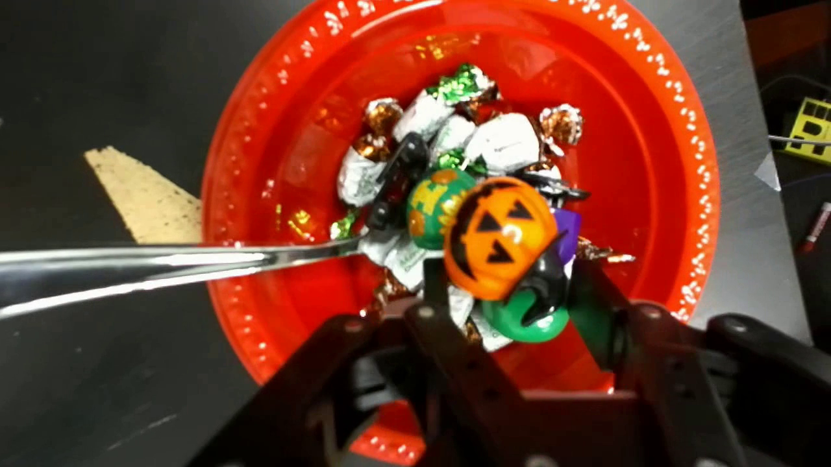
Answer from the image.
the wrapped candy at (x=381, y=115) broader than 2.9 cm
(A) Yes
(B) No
B
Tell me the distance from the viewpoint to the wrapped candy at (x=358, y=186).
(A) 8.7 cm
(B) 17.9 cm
B
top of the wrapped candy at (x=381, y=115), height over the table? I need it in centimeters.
2.0 cm
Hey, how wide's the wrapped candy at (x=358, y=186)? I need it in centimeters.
1.4 cm
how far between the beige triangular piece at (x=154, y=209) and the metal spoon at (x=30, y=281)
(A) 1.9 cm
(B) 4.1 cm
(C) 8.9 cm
C
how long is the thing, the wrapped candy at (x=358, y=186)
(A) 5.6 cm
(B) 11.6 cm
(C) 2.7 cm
C
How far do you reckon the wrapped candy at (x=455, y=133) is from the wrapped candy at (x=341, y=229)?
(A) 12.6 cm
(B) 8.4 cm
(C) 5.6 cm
C
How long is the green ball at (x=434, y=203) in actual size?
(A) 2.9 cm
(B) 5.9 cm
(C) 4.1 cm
A
